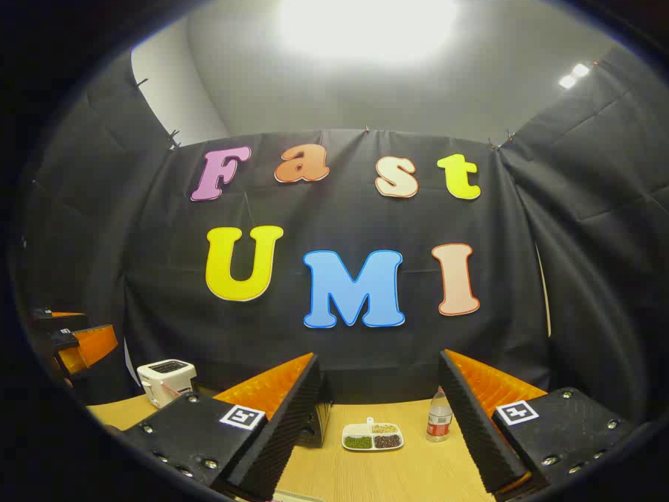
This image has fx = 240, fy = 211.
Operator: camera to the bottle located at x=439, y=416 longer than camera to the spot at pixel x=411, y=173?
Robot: nope
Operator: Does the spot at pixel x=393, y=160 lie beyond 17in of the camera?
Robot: yep
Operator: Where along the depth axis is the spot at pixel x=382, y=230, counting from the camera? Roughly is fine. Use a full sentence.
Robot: From where the picture was taken, the spot at pixel x=382, y=230 is about 83cm away.
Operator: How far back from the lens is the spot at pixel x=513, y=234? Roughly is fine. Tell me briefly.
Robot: The spot at pixel x=513, y=234 sits 77cm from the camera.
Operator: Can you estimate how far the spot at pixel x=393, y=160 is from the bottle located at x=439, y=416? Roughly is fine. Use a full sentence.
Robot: distance from the bottle located at x=439, y=416 to the spot at pixel x=393, y=160 is roughly 104cm
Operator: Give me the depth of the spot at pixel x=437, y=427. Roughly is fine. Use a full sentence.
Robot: The camera sees the spot at pixel x=437, y=427 at a depth of 37cm.
